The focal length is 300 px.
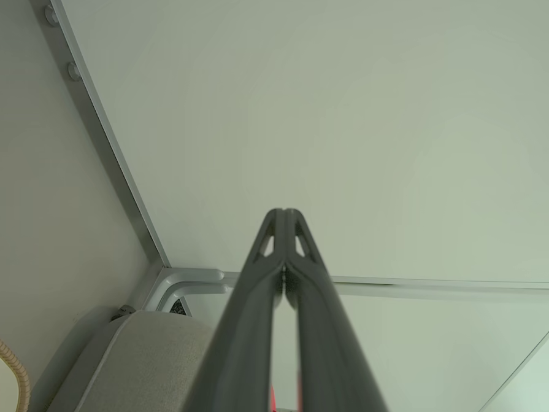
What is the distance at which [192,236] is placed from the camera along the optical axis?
77.8cm

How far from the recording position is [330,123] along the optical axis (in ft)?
1.815

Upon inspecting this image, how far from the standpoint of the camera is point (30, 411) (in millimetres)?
502

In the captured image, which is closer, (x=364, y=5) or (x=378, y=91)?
(x=364, y=5)

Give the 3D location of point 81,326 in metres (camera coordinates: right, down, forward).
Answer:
(-0.408, 0.256, 0.628)

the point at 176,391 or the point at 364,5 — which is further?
the point at 176,391

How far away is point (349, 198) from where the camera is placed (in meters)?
0.654

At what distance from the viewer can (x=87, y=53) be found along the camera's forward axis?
0.518 m

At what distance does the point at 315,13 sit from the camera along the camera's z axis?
445 millimetres

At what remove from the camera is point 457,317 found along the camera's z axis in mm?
840

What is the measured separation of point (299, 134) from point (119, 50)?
349 millimetres

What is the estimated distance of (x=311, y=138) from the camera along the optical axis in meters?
0.577

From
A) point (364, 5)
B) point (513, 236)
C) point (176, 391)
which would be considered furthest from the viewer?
point (513, 236)

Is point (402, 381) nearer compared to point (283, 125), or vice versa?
point (283, 125)

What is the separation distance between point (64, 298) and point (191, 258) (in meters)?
0.311

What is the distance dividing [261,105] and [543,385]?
1326 millimetres

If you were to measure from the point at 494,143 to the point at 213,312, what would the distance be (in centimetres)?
85.0

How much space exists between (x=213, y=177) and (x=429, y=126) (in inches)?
17.11

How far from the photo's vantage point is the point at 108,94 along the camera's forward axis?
1.849ft

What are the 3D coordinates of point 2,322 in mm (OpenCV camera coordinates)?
(-434, 186, 464)

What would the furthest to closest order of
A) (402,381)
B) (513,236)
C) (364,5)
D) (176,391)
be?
(402,381)
(513,236)
(176,391)
(364,5)

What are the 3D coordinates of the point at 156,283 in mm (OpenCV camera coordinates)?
(-330, 219, 843)

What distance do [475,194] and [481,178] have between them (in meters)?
0.040
